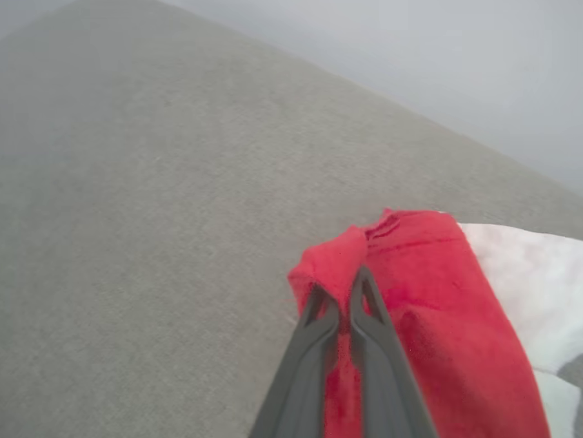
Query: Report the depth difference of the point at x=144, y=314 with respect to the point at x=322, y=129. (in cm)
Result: about -7.3cm
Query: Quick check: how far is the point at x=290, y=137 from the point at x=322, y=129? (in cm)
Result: about 3.3cm
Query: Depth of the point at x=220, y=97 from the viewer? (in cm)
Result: about 35.0cm
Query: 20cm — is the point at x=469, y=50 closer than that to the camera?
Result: no
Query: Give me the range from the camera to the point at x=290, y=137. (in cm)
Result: about 30.8cm
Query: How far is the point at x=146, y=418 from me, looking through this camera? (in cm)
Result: about 20.8cm
